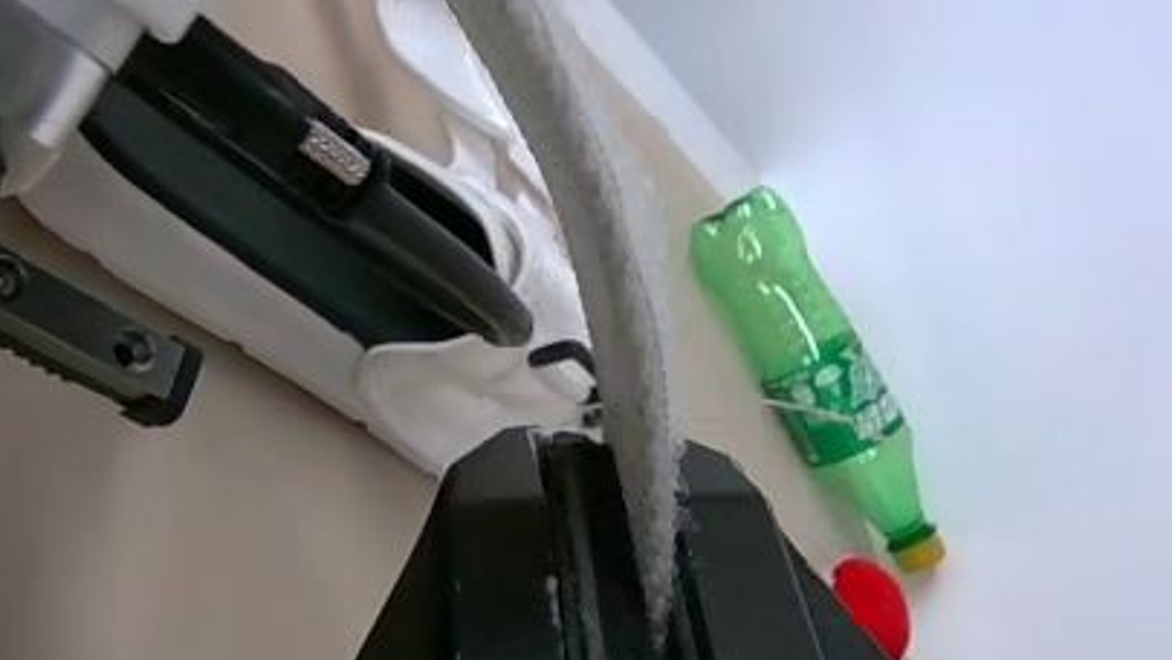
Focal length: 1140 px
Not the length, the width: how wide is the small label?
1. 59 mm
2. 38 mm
1
